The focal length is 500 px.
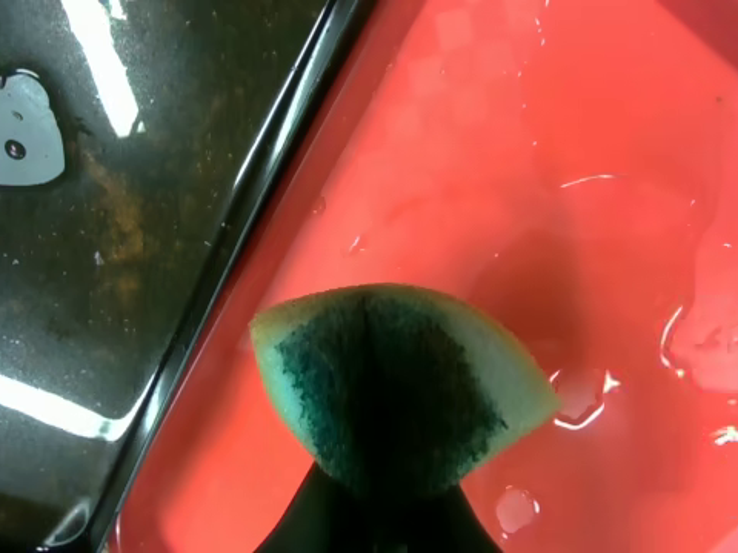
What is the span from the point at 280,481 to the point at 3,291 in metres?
0.119

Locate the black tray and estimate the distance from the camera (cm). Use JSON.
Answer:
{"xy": [74, 231], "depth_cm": 16.6}

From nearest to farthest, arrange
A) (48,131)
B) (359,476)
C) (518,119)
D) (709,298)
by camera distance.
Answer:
(359,476) < (48,131) < (518,119) < (709,298)

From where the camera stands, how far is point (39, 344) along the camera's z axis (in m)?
0.172

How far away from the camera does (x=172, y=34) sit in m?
0.157

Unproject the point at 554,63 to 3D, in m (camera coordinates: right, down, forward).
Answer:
(0.067, -0.077, 0.177)

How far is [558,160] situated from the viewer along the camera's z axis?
0.185 meters

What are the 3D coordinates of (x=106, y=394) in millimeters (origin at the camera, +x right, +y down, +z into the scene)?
(-93, 42, 179)

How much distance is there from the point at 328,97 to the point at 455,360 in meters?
0.124

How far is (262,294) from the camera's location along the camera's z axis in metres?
0.179

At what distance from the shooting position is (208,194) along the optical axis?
0.555ft

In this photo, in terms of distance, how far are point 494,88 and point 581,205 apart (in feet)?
0.185

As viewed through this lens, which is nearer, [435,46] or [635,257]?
[435,46]

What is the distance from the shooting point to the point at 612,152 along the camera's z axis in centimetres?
18.8

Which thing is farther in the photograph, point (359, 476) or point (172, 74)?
point (172, 74)

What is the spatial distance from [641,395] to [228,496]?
0.179m

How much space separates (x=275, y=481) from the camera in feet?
0.647

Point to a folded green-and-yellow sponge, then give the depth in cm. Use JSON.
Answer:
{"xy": [398, 383], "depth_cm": 6.8}

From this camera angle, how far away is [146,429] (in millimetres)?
184
